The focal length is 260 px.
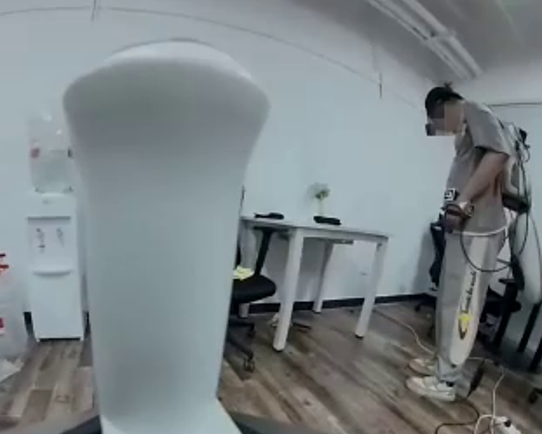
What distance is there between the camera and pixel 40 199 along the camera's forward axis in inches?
38.50

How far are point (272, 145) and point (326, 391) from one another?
158.0 cm

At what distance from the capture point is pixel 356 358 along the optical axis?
1.54 meters

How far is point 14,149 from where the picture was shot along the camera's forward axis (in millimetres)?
1064

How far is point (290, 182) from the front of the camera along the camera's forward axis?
2079 millimetres

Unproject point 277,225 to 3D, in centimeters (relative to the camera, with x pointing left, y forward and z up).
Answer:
(-3.6, 140.4, -4.4)

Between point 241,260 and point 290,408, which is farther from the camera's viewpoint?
point 241,260

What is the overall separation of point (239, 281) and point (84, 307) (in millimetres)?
903

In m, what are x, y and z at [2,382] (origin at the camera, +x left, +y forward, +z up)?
(1.084, 0.564, -0.670)

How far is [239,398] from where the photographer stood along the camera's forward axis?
0.96 meters

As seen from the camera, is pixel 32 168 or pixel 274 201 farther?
pixel 274 201

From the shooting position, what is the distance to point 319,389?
1146 mm

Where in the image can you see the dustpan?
(166,284)

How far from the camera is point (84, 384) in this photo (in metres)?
0.76

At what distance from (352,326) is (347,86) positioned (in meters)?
1.96

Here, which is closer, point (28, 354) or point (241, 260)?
point (28, 354)

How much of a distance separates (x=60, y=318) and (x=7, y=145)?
3.573 feet

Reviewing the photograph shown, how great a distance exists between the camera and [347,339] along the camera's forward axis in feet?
5.92
